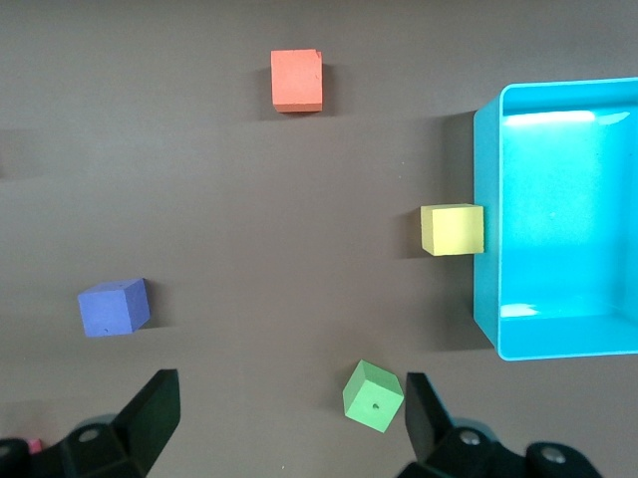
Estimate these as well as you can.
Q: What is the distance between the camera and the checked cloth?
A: I can't find the checked cloth in this picture.
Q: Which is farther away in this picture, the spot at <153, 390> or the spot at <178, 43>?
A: The spot at <178, 43>
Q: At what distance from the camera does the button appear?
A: There isn't a button in this view.
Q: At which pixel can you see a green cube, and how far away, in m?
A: <374, 395>, 0.517 meters
